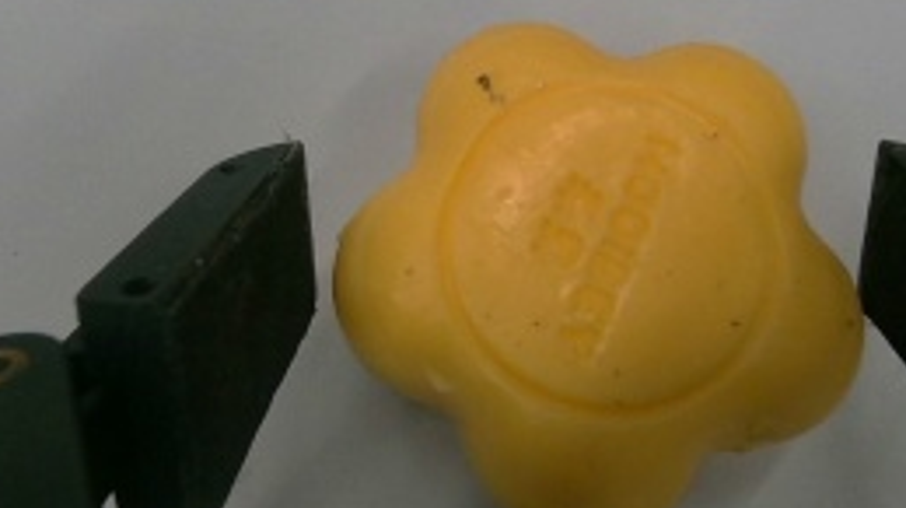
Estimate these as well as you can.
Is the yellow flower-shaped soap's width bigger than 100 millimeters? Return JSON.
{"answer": false}

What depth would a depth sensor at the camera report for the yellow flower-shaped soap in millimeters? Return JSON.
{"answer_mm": 87}

